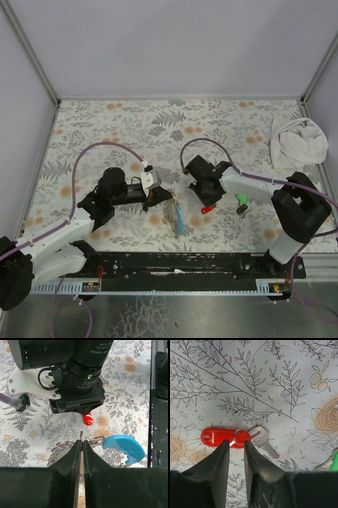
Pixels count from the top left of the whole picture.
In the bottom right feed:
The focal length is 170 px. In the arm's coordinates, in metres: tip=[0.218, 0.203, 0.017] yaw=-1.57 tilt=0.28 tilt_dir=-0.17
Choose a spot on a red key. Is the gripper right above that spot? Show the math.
Red key: at (221, 437)
Where the gripper would land: (236, 438)
Error right in the image: about -0.014 m
Error up in the image: about 0.001 m
Image right, in the arm's axes = (cos(yaw), sin(yaw)) = (cos(-1.57), sin(-1.57)) = (0.001, -1.000)
Image up, in the arm's axes = (-sin(yaw), cos(yaw)) = (1.000, 0.001)
Move = error right * image right + error up * image up = -0.014 * (0.001, -1.000) + 0.001 * (1.000, 0.001) = (0.001, 0.014) m
Goal = tip + move = (0.218, 0.203) + (0.001, 0.014) = (0.219, 0.217) m
Distance to move = sqrt(0.001^2 + 0.014^2) = 0.014 m
Lined up (within 0.02 m)? 0.014 < 0.02, so yes
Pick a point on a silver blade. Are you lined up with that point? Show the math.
Silver blade: at (262, 439)
Where the gripper would land: (236, 438)
Error right in the image: about 0.026 m
Error up in the image: about -0.006 m
Image right, in the arm's axes = (cos(yaw), sin(yaw)) = (cos(-1.57), sin(-1.57)) = (0.001, -1.000)
Image up, in the arm's axes = (-sin(yaw), cos(yaw)) = (1.000, 0.001)
Move = error right * image right + error up * image up = 0.026 * (0.001, -1.000) + (-0.006) * (1.000, 0.001) = (-0.006, -0.026) m
Goal = tip + move = (0.218, 0.203) + (-0.006, -0.026) = (0.212, 0.177) m
Distance to move = sqrt((-0.006)^2 + (-0.026)^2) = 0.027 m
Lined up (within 0.02 m)? 0.027 >= 0.02, so no
